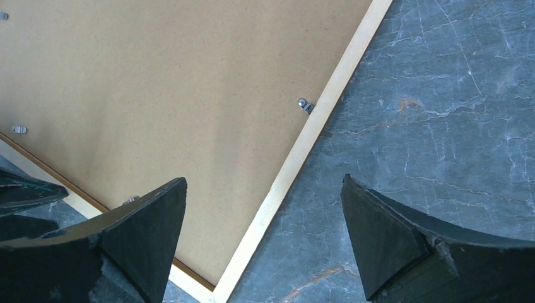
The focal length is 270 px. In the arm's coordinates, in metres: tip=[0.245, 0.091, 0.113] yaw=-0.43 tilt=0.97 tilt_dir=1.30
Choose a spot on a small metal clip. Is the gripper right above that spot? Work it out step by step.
Small metal clip: pixel (307, 106)
Spot straight below the gripper: (287, 178)
Gap right in the picture: about 0.018 m
Gap up in the picture: about 0.064 m
Picture right, in the arm's axes = (cos(yaw), sin(yaw)) = (cos(-0.43), sin(-0.43)) = (0.909, -0.417)
Picture up, in the arm's axes = (-sin(yaw), cos(yaw)) = (0.417, 0.909)
Move = gap right * picture right + gap up * picture up = 0.018 * (0.909, -0.417) + 0.064 * (0.417, 0.909) = (0.043, 0.051) m
Goal = tip + move = (0.245, 0.091) + (0.043, 0.051) = (0.288, 0.142) m
Distance to move = sqrt(0.043^2 + 0.051^2) = 0.067 m
Lined up (within 0.02 m)? 0.067 >= 0.02, so no
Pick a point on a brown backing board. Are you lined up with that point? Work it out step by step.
Brown backing board: pixel (152, 88)
Spot straight below the gripper: (287, 178)
Gap right in the picture: about -0.141 m
Gap up in the picture: about 0.092 m
Picture right, in the arm's axes = (cos(yaw), sin(yaw)) = (cos(-0.43), sin(-0.43)) = (0.909, -0.417)
Picture up, in the arm's axes = (-sin(yaw), cos(yaw)) = (0.417, 0.909)
Move = gap right * picture right + gap up * picture up = -0.141 * (0.909, -0.417) + 0.092 * (0.417, 0.909) = (-0.090, 0.142) m
Goal = tip + move = (0.245, 0.091) + (-0.090, 0.142) = (0.155, 0.233) m
Distance to move = sqrt((-0.090)^2 + 0.142^2) = 0.168 m
Lined up (within 0.02 m)? 0.168 >= 0.02, so no
